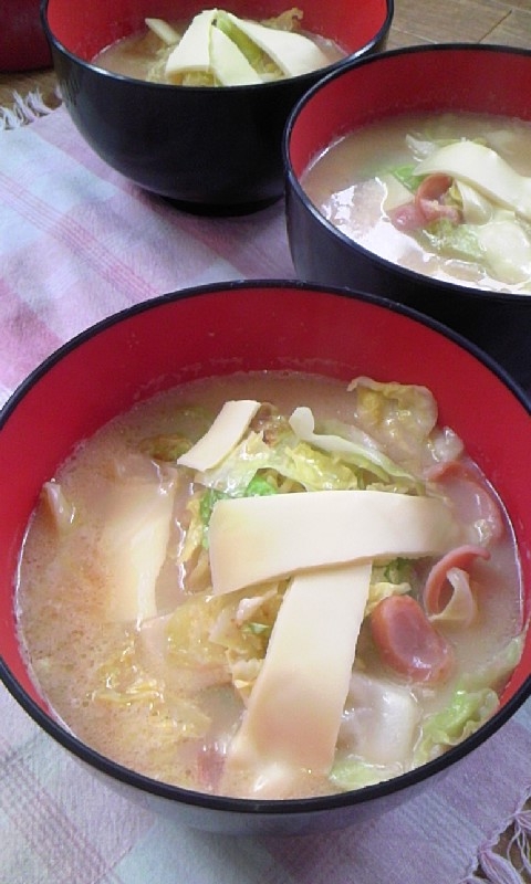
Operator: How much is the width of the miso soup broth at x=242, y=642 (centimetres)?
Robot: 10.8
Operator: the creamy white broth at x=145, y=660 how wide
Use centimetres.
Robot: 10.8
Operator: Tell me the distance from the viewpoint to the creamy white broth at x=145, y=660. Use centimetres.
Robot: 28.9
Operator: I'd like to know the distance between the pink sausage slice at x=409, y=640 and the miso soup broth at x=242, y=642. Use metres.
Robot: 0.036
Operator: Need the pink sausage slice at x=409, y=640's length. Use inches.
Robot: 0.8
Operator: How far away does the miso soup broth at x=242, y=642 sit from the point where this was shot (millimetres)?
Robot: 283
